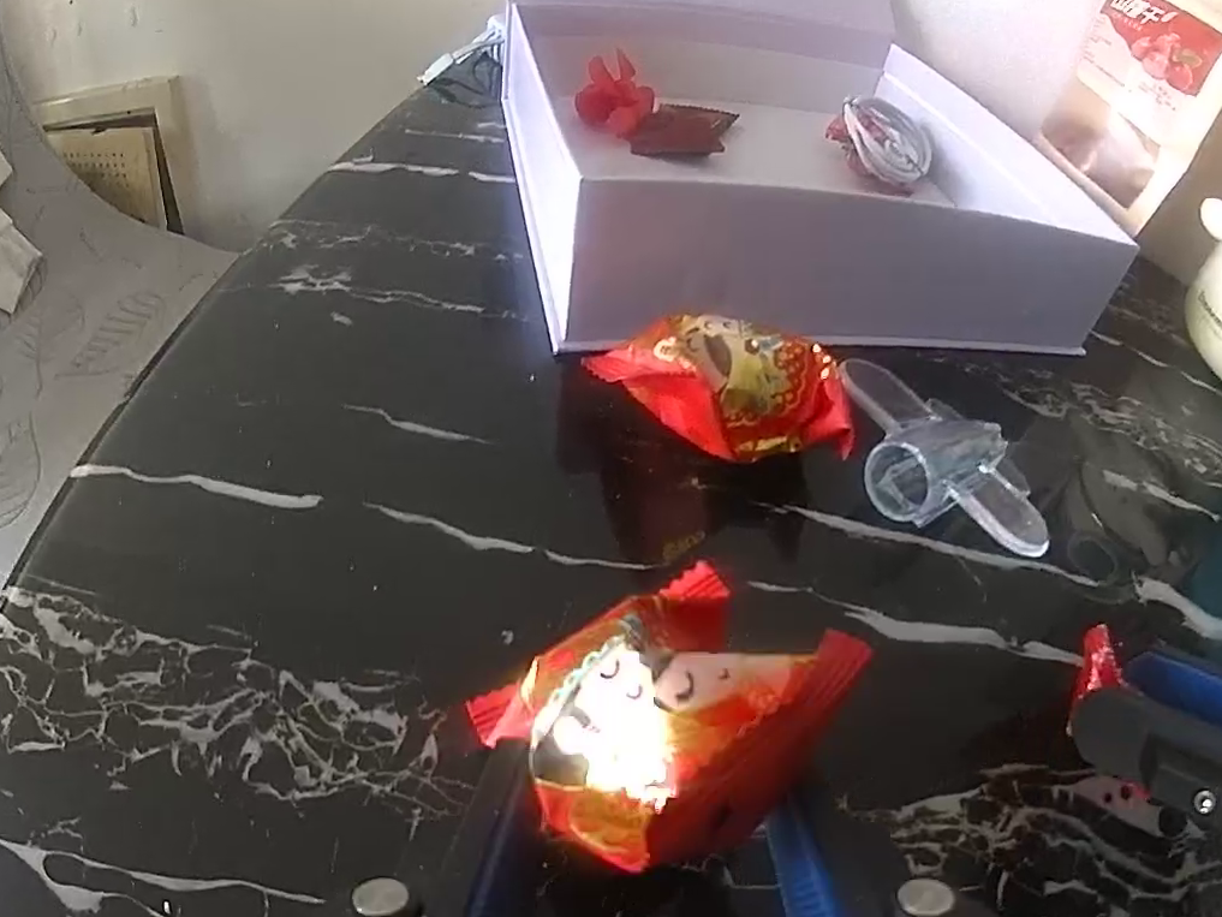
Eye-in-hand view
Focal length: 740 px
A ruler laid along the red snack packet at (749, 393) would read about 6.7 centimetres.
